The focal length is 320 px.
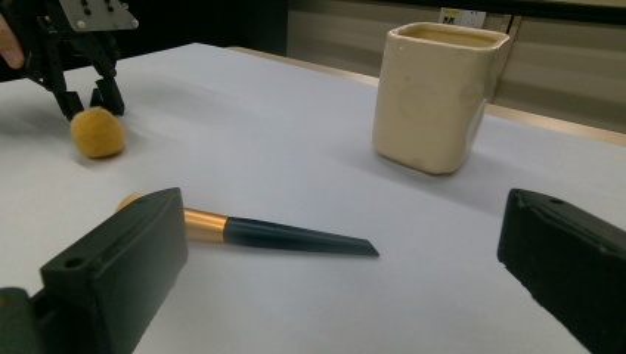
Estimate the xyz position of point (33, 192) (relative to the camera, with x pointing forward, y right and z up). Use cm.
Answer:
(25.1, -22.0, -1.3)

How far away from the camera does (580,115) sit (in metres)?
1.22

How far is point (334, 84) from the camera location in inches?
18.49

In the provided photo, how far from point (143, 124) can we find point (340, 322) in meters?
0.30

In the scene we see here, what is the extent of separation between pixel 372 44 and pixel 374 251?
1519 millimetres

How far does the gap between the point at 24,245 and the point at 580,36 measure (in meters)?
1.54

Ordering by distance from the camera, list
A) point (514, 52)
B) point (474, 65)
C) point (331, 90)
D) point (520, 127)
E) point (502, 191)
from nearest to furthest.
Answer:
point (474, 65) → point (502, 191) → point (520, 127) → point (331, 90) → point (514, 52)

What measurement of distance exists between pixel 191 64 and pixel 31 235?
1.320 ft

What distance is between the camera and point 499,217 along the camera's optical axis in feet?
0.77

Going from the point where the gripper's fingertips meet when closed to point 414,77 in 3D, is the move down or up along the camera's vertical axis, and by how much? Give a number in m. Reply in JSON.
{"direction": "up", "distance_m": 0.082}

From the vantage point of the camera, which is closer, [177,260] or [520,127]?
[177,260]

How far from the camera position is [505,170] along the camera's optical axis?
0.29 m

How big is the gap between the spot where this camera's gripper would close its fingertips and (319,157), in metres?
0.19

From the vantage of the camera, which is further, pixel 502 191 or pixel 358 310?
pixel 502 191

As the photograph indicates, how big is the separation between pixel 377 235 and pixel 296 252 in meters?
0.06

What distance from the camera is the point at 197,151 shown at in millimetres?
306

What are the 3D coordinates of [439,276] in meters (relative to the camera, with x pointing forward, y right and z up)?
(0.191, 0.076, -0.060)

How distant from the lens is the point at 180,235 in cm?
8.4

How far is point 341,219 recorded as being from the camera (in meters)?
0.23

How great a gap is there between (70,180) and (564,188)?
0.41 meters

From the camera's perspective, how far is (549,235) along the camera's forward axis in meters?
0.07

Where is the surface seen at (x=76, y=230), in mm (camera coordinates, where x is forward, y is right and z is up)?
(218, -162, -37)

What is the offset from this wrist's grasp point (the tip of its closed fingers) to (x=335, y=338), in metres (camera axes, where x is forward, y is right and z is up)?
(0.047, 0.003, -0.074)

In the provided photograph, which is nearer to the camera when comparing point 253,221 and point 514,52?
point 253,221

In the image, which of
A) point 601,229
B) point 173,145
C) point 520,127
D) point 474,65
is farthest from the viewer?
point 520,127

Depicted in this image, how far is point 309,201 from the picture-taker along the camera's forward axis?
24.7 cm

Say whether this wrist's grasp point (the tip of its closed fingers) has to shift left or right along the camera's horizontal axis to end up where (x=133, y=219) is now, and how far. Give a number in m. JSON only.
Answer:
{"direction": "left", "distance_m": 0.047}
